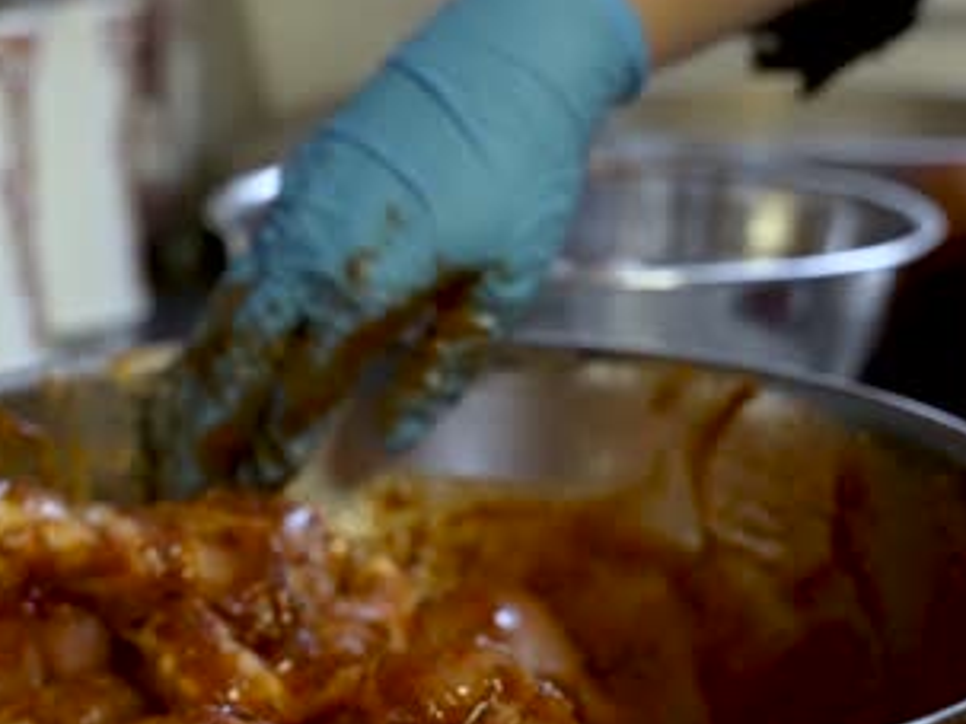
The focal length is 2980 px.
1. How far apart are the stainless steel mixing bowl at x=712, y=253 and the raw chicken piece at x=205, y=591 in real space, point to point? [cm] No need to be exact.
I get 50 centimetres.
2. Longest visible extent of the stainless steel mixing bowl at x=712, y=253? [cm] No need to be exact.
Probably 30 centimetres.
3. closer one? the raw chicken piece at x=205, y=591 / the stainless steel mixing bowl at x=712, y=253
The raw chicken piece is closer.
